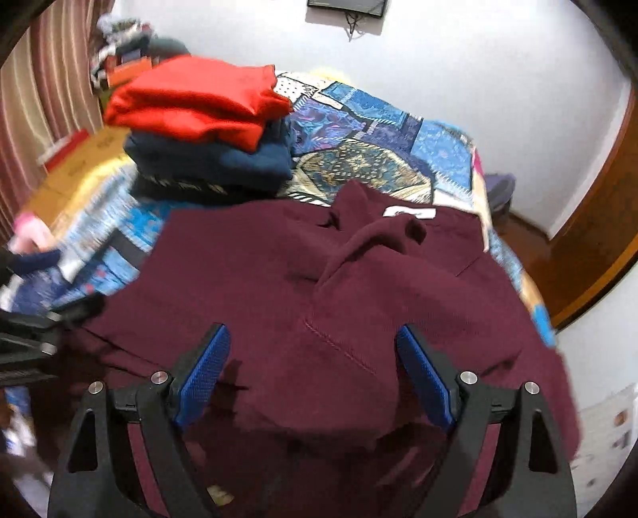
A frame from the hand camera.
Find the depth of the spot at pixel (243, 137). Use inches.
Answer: 10.6 inches.
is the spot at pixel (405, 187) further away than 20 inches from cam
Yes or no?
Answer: No.
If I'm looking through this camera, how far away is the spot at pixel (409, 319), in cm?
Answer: 12.1 centimetres.
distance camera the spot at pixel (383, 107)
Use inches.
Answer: 23.8 inches.
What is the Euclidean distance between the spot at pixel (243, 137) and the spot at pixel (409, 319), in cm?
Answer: 27.5 centimetres.
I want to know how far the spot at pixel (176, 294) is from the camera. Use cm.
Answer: 19.6 centimetres.
